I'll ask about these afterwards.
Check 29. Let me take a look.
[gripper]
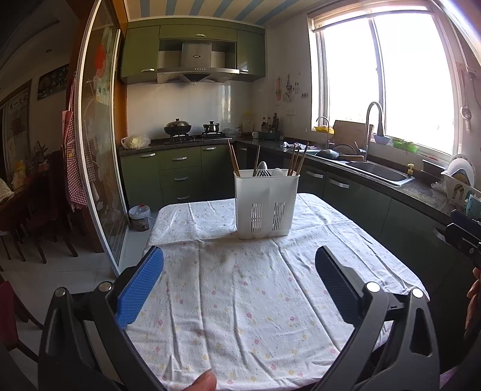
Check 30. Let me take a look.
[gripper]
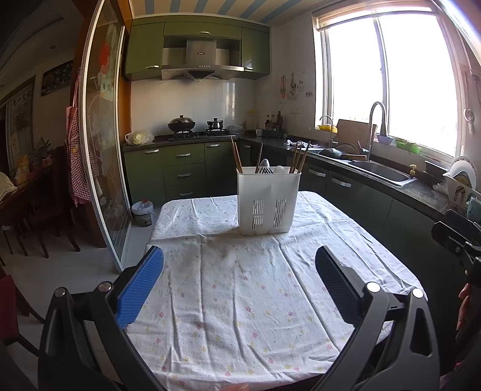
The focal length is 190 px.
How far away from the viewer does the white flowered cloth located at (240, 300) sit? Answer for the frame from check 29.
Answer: about 27.5 cm
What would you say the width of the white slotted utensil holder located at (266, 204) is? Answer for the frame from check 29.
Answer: about 13.6 cm
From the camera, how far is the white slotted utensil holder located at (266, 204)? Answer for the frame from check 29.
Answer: about 40.9 cm
